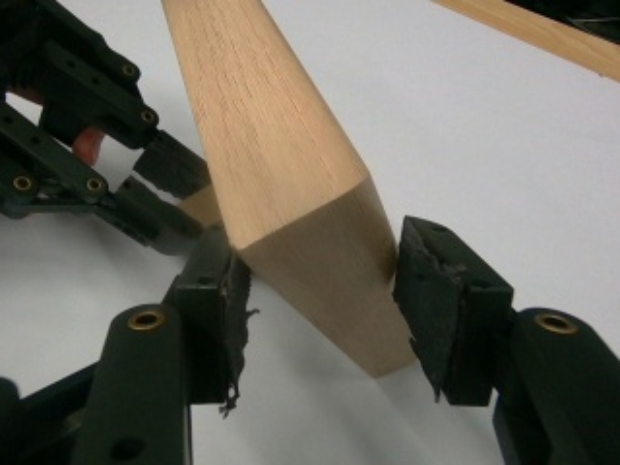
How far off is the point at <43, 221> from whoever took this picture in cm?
22.0cm.
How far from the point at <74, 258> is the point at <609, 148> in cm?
31.6cm.
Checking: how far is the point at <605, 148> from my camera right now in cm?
26.8cm.
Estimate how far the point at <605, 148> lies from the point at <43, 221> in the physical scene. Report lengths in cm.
33.3cm.
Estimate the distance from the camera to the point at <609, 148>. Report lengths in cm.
26.8cm.
